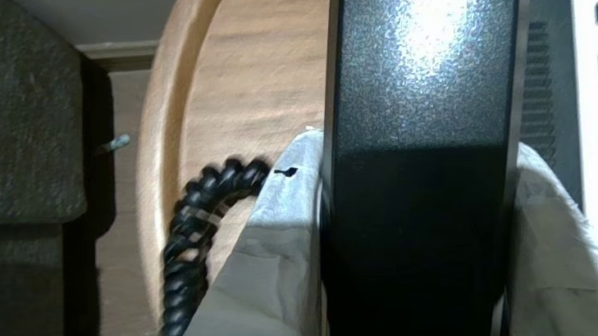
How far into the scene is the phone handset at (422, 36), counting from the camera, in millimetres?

around 96 millimetres

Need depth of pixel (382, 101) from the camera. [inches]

around 3.9 inches

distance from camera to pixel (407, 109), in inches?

around 3.9 inches

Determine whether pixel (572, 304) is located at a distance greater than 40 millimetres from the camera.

yes

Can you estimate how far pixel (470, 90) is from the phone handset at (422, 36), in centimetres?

around 1.3 centimetres

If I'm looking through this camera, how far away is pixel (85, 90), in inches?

around 33.4 inches

